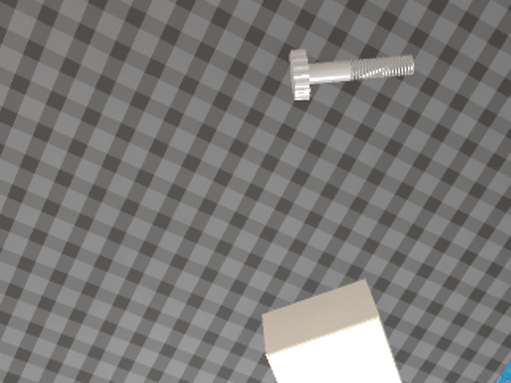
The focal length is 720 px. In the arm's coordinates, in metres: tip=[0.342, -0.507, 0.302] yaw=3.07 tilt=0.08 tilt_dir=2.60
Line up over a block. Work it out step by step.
Block: pixel (334, 361)
Where the gripper would land: (239, 39)
Gap right in the picture: about 0.045 m
Gap up in the picture: about -0.159 m
Picture right, in the arm's axes = (cos(yaw), sin(yaw)) = (cos(3.07), sin(3.07)) = (-0.997, 0.072)
Picture up, in the arm's axes = (-sin(yaw), cos(yaw)) = (-0.072, -0.997)
Move = gap right * picture right + gap up * picture up = 0.045 * (-0.997, 0.072) + (-0.159) * (-0.072, -0.997) = (-0.033, 0.162) m
New position = tip + move = (0.342, -0.507) + (-0.033, 0.162) = (0.309, -0.345) m
Distance to move = sqrt((-0.033)^2 + 0.162^2) = 0.165 m
Already lined up (within 0.02 m)? 0.165 >= 0.02, so no
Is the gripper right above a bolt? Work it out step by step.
Bolt: pixel (343, 70)
Where the gripper would land: (239, 39)
Gap right in the picture: about 0.049 m
Gap up in the picture: about -0.013 m
Picture right, in the arm's axes = (cos(yaw), sin(yaw)) = (cos(3.07), sin(3.07)) = (-0.997, 0.072)
Picture up, in the arm's axes = (-sin(yaw), cos(yaw)) = (-0.072, -0.997)
Move = gap right * picture right + gap up * picture up = 0.049 * (-0.997, 0.072) + (-0.013) * (-0.072, -0.997) = (-0.048, 0.016) m
New position = tip + move = (0.342, -0.507) + (-0.048, 0.016) = (0.294, -0.491) m
Distance to move = sqrt((-0.048)^2 + 0.016^2) = 0.051 m
Lined up (within 0.02 m)? 0.051 >= 0.02, so no
